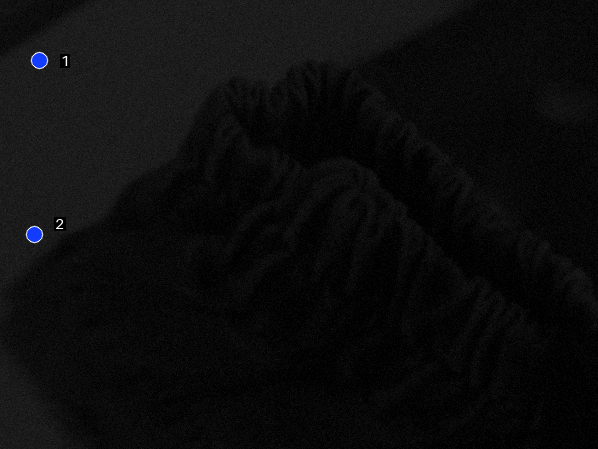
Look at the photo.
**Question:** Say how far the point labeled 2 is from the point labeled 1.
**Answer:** approx 10.4cm

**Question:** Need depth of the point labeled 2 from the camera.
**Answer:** 37.7cm.

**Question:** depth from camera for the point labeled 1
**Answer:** About 41.6cm from the camera.

